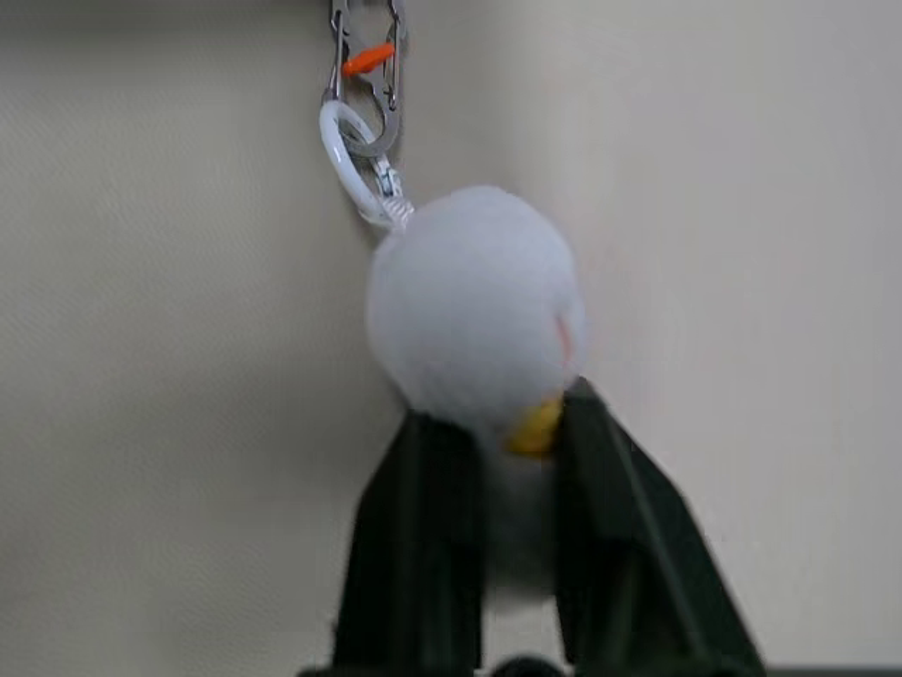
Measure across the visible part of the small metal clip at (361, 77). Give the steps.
Real size ≈ 1.3 cm
Opposite edges: (330, 75), (399, 80)
Apparent size = √((399 − 330)² + (80 − 75)²) = 69 px
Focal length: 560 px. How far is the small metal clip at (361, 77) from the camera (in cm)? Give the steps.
Depth = focal length × real size / apparent size = 560 × 1.3 / 69 = 10.6 cm
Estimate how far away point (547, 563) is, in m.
0.074
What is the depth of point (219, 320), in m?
0.097
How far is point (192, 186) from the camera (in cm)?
9.4
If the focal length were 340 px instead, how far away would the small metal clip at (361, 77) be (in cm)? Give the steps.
Depth = focal length × real size / apparent size = 340 × 1.3 / 69 = 6.4 cm
